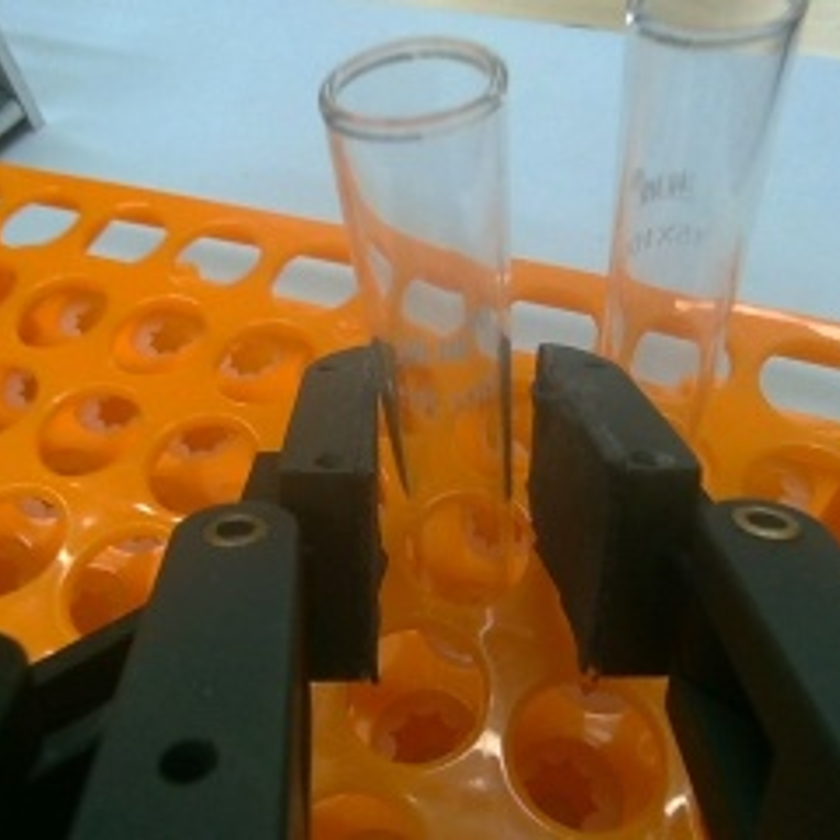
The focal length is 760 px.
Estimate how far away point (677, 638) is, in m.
0.077
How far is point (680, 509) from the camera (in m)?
0.074
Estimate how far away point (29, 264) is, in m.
0.156
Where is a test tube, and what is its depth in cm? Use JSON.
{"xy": [708, 47], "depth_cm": 6.5}
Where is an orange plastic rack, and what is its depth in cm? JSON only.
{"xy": [1, 390], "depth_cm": 13.8}
